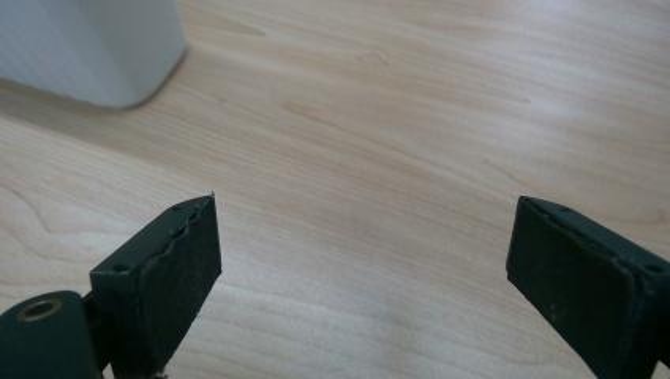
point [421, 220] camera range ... 16.8 cm
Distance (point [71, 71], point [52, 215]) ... 6.8 cm
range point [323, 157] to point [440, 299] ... 8.9 cm
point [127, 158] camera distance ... 17.1 cm
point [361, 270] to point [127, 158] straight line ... 12.8 cm
